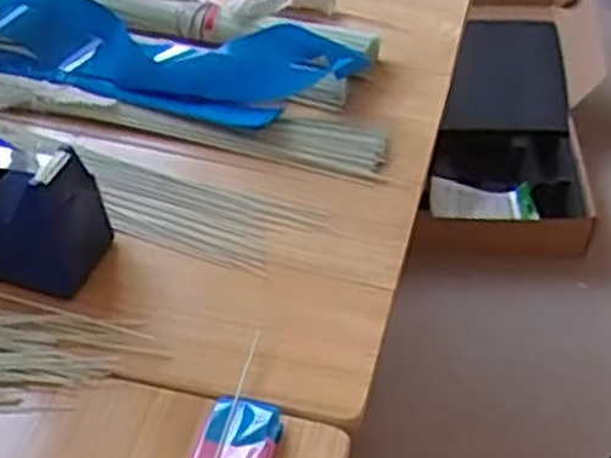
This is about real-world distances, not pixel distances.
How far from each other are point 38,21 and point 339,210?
348 millimetres

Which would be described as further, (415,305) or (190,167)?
(415,305)

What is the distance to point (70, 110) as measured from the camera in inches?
29.77

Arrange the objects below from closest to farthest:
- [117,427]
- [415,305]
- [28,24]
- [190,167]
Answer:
[117,427], [190,167], [28,24], [415,305]

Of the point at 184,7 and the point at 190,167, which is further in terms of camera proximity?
the point at 184,7

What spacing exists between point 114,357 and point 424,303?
0.782 metres

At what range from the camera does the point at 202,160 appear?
720mm

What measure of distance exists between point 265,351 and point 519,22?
3.833 ft

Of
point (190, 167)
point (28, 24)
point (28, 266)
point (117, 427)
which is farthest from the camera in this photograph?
point (28, 24)

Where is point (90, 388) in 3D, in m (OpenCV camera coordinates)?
(-0.142, 0.105, 0.562)

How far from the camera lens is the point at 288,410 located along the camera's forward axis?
0.548 m

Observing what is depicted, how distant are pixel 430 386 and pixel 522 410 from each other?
0.144m

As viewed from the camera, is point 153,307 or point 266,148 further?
point 266,148

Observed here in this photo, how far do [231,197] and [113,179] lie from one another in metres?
0.096

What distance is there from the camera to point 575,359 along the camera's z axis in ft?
4.314

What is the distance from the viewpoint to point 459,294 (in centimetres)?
129.4

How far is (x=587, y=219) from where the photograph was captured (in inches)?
50.64

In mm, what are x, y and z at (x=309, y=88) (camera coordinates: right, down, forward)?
(3, -119, 754)

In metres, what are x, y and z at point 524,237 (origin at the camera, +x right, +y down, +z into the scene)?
(0.323, 0.014, 1.295)

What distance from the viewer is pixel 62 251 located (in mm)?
599

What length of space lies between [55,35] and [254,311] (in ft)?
1.219

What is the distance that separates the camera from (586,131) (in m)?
1.380

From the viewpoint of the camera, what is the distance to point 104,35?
80.3cm
